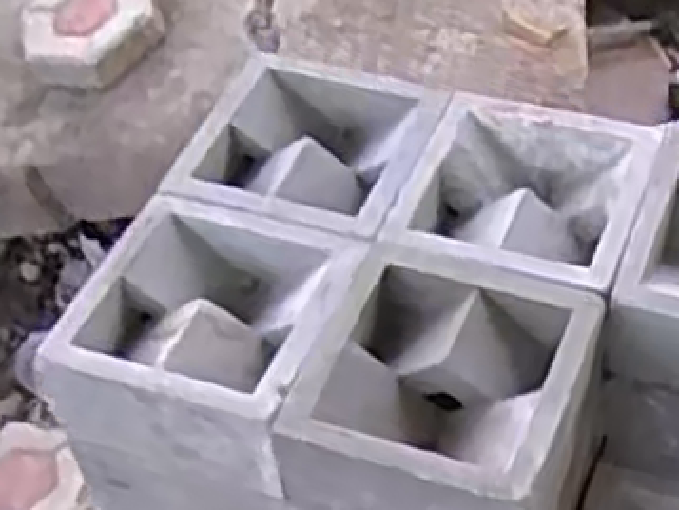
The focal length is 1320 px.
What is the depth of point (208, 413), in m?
1.028
